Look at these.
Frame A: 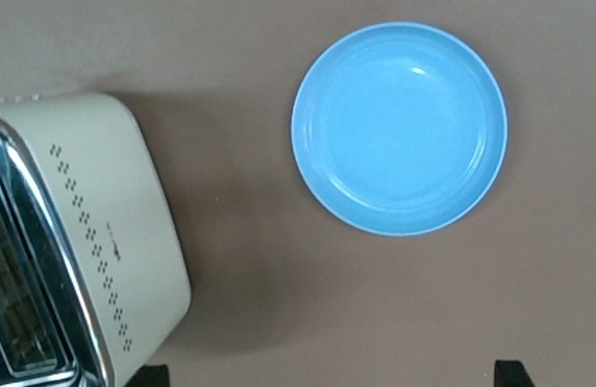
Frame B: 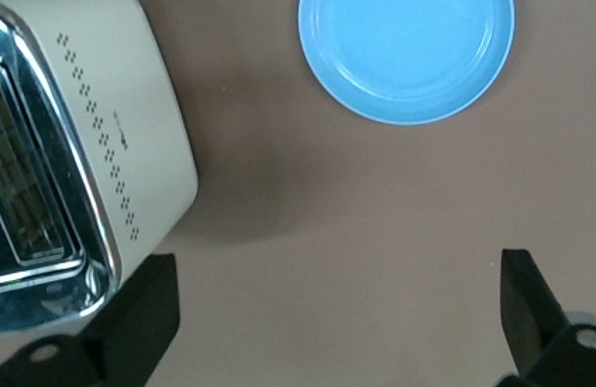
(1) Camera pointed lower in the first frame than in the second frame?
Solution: no
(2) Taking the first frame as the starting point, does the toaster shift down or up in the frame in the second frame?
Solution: up
